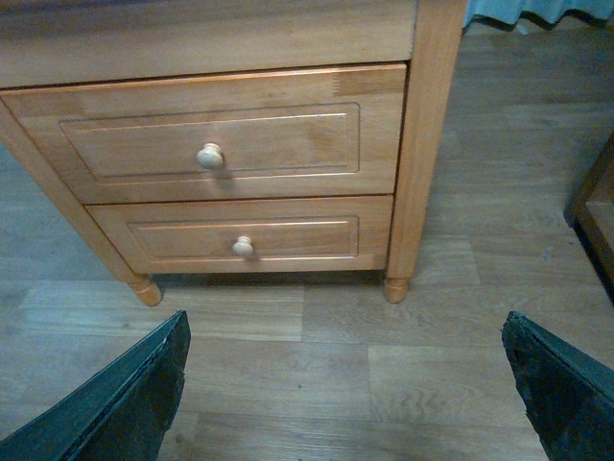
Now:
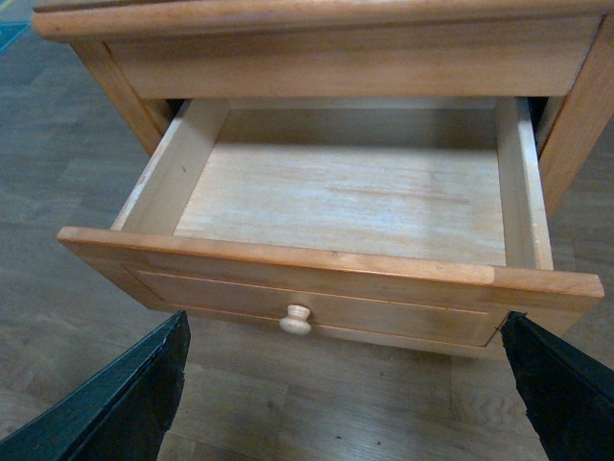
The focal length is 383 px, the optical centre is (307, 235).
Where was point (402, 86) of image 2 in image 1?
[262, 56]
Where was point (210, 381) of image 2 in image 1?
hidden
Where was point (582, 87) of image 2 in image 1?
[420, 48]
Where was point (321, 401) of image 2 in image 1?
[236, 425]
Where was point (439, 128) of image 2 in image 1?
hidden
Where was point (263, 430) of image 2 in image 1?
out of view
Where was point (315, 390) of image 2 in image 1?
[229, 414]
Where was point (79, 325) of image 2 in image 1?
out of view
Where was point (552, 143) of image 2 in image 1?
[410, 109]
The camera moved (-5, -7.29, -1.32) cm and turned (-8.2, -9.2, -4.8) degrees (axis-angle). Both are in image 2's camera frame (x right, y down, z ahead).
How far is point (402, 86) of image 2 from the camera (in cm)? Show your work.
Same point in image 1: (262, 56)
Lens distortion: small
Without the rotation = (262, 56) rotated by (8.2, 9.2, 4.8) degrees = (341, -16)
Shift in y = -16 - 86 = -102 px
Pixels from centre = -16 - 235 = -251 px
Depth = (focal length * move down - pixels from centre * move ahead) / shift = (383 * (-7.29) - (-251) * (-1.32)) / (-102) = (-2792.07 - 331.32) / (-102) = -3123.39 / (-102) = 30.6 cm
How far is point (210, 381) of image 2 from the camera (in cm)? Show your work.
Same point in image 1: hidden, so can't triangulate
Depth by eye ~ 62.4 cm
